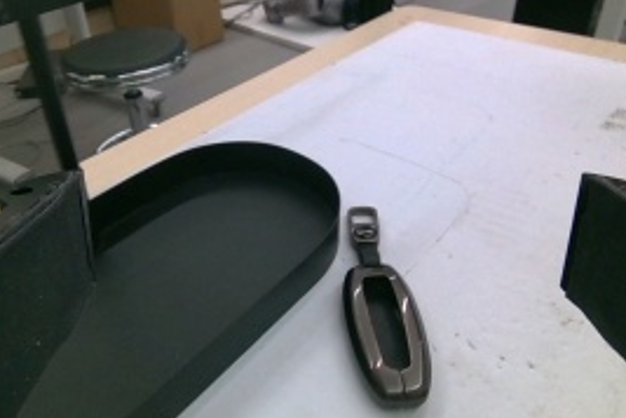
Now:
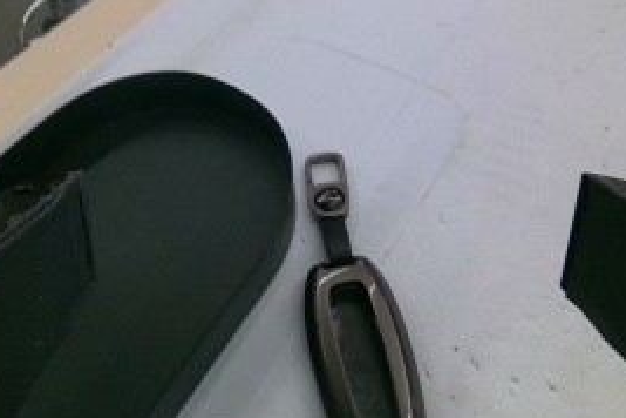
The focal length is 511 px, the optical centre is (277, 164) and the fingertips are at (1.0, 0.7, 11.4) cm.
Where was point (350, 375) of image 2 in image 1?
[375, 331]
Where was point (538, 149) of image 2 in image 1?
[525, 219]
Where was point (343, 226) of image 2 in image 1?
[375, 249]
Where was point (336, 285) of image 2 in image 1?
[368, 277]
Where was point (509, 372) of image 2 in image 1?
[498, 353]
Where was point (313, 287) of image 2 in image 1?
[350, 279]
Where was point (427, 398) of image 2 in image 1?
[433, 361]
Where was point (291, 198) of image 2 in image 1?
[335, 230]
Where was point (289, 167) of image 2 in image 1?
[336, 207]
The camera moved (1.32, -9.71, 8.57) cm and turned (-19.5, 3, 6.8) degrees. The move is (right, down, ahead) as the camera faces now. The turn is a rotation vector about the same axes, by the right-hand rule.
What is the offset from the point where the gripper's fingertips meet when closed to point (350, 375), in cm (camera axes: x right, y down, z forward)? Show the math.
Match in image 1: (375, 331)
Lens distortion: small
Without the rotation = (375, 331) rotated by (19.5, -3, -6.8) degrees = (351, 141)
Parallax in y = 141 - 375 = -234 px
Pixels from centre = 141 - 164 = -23 px
Depth = (focal length × move down - pixels from centre × move ahead) / parallax = (511 × (-9.71) - (-23) × 8.57) / (-234) = (-4961.81 - (-197.11)) / (-234) = -4764.7 / (-234) = 20.4 cm
Right of the camera = (x - centre x) × depth / focal length = (350 - 277) × 20.4 / 511 = 2.9 cm
Down from the camera = (y - centre y) × depth / focal length = (375 - 164) × 20.4 / 511 = 8.4 cm
Offset = (right, down, depth) - fingertips = (2.9, 8.4, 20.4) - (1.0, 0.7, 11.4) = (1.9, 7.7, 9.0) cm
Would the fingertips close on that exact spot? no
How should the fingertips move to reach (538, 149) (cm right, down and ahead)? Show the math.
Match in image 1: (525, 219)
Lens distortion: small
Without the rotation = (525, 219) rotated by (19.5, -3, -6.8) degrees = (494, 15)
Parallax in y = 15 - 149 = -134 px
Pixels from centre = 15 - 164 = -149 px
Depth = (focal length × move down - pixels from centre × move ahead) / parallax = (511 × (-9.71) - (-149) × 8.57) / (-134) = (-4961.81 - (-1276.93)) / (-134) = -3684.88 / (-134) = 27.5 cm
Right of the camera ≈ 14.2 cm
Down from the camera ≈ -0.8 cm
Offset = (right, down, depth) - fingertips = (14.2, -0.8, 27.5) - (1.0, 0.7, 11.4) = (13.2, -1.5, 16.1) cm
Would the fingertips close on that exact spot? no
